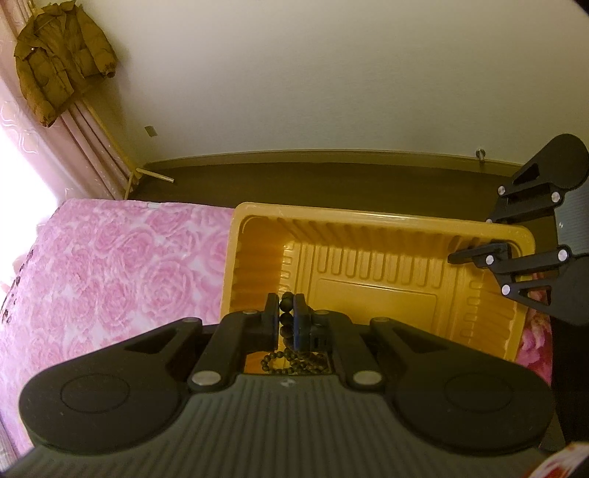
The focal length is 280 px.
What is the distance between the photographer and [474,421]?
1.43 inches

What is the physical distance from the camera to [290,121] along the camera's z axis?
125.0 cm

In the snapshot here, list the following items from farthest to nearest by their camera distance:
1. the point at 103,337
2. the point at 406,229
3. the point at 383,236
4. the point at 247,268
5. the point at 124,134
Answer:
the point at 124,134 → the point at 103,337 → the point at 247,268 → the point at 383,236 → the point at 406,229

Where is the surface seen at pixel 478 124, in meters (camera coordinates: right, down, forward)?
(0.818, -0.454, 0.892)

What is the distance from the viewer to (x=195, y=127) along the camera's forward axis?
1.462 m

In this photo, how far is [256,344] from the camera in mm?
95

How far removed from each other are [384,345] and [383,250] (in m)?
0.189

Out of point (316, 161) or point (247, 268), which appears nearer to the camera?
point (247, 268)

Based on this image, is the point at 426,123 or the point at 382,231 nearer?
the point at 382,231

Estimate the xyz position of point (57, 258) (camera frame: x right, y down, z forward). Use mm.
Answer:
(-690, 81, 607)

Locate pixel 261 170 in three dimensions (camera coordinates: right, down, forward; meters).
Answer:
(-0.142, -0.339, 1.498)

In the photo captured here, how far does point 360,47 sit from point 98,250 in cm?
108.2

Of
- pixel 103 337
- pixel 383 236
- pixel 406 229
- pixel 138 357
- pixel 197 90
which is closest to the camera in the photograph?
pixel 138 357

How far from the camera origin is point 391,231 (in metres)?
0.211

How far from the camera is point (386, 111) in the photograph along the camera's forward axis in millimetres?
1037

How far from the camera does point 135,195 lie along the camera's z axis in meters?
1.753

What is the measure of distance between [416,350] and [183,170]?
74.12 inches

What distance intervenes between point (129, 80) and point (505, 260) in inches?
71.34

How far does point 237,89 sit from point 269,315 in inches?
51.26

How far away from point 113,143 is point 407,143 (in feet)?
5.695

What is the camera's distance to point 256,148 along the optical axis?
146.8 cm

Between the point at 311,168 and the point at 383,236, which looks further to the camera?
the point at 311,168

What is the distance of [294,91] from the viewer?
1103 mm
